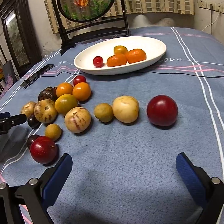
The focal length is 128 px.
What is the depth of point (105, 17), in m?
0.844
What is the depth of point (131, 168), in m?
0.133
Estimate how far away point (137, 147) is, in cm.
14.9
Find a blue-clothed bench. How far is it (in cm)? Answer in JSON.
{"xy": [126, 169], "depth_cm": 13.3}
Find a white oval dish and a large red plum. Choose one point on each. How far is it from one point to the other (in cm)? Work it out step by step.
White oval dish: at (85, 57), depth ≈ 34.9 cm
Large red plum: at (162, 110), depth ≈ 14.3 cm
Difference in the image plane ≈ 24.4 cm
Depth difference = 34.9 − 14.3 = 20.6 cm
Straight-line distance = √(difference in the image plane² + depth difference²) = √(24.4² + 20.6²) = 31.9 cm
